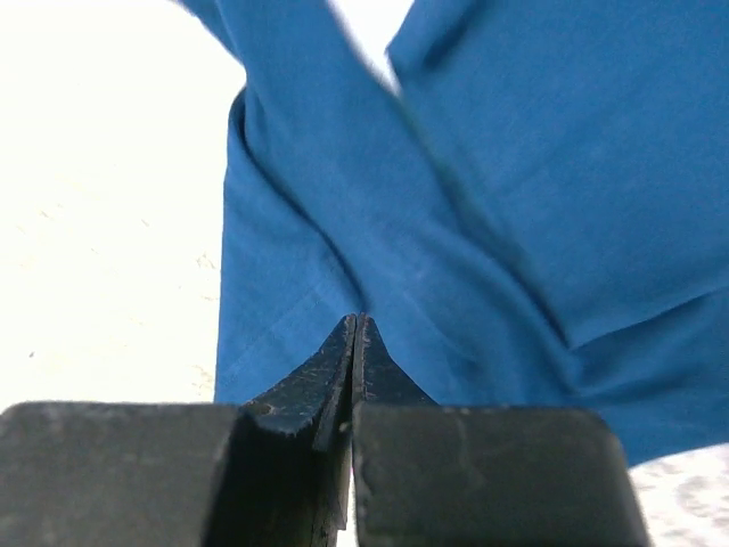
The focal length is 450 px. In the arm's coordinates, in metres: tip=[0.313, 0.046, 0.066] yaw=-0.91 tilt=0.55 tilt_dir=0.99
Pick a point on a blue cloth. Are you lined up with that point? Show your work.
Blue cloth: at (522, 213)
Where the gripper would land: (382, 278)
Gap right in the picture ≈ 0.052 m
Gap up in the picture ≈ 0.031 m
Picture right, in the arm's axes = (cos(yaw), sin(yaw)) = (cos(-0.91), sin(-0.91)) = (0.614, -0.790)
Picture up, in the arm's axes = (-sin(yaw), cos(yaw)) = (0.790, 0.614)
Move = gap right · picture right + gap up · picture up = 0.052 · (0.614, -0.790) + 0.031 · (0.790, 0.614) = (0.056, -0.022) m
Target = tip + move = (0.313, 0.046) + (0.056, -0.022) = (0.369, 0.024) m
Length of the move = √(0.056² + (-0.022)²) = 0.060 m
Lined up (within 0.02 m)? 0.060 ≥ 0.02, so no
